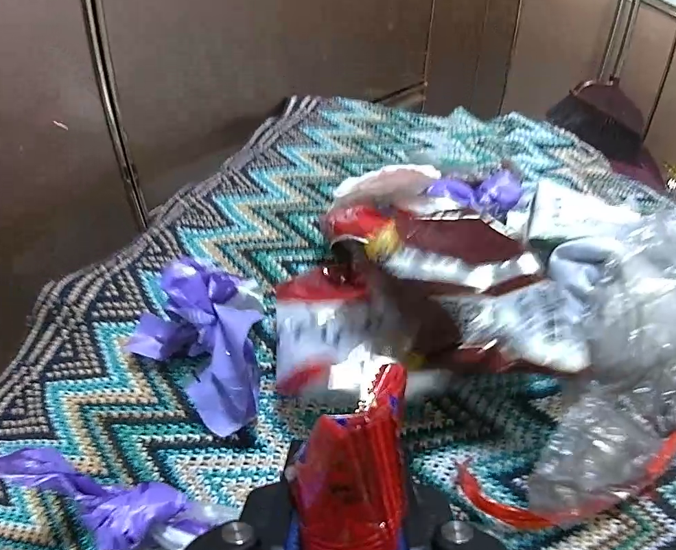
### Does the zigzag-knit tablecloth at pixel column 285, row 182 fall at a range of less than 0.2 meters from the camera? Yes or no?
no

